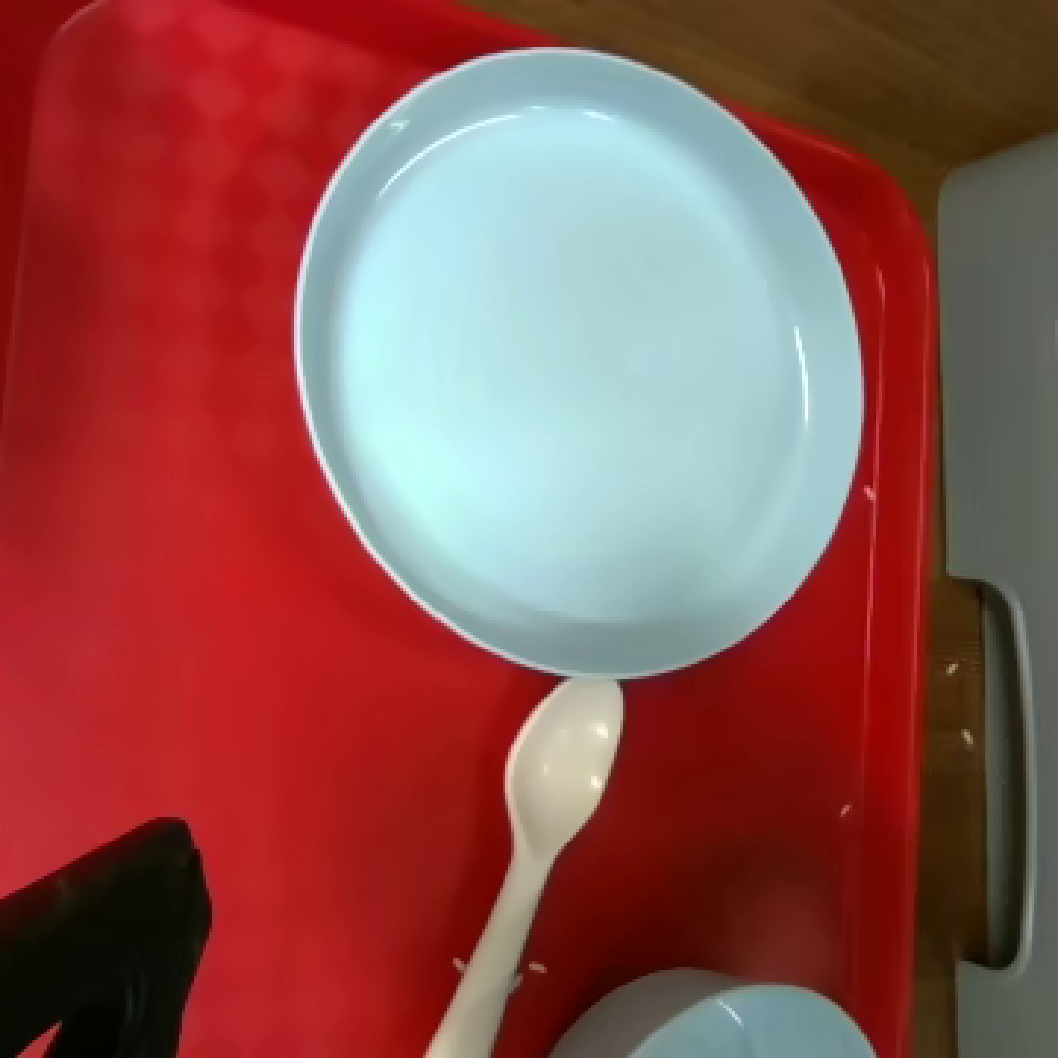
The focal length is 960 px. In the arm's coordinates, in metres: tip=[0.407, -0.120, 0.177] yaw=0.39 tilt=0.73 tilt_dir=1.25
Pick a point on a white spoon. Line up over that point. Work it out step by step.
White spoon: pixel (533, 839)
Where the gripper would land: (320, 697)
Error right in the image ≈ 0.058 m
Error up in the image ≈ -0.041 m
Image right, in the arm's axes = (cos(yaw), sin(yaw)) = (cos(0.39), sin(0.39)) = (0.925, 0.380)
Image up, in the arm's axes = (-sin(yaw), cos(yaw)) = (-0.380, 0.925)
Move = error right * image right + error up * image up = 0.058 * (0.925, 0.380) + (-0.041) * (-0.380, 0.925) = (0.069, -0.016) m
Target = tip + move = (0.407, -0.120) + (0.069, -0.016) = (0.476, -0.136) m
Length of the move = sqrt(0.069^2 + (-0.016)^2) = 0.071 m
Already lined up (within 0.02 m)? 0.071 >= 0.02, so no
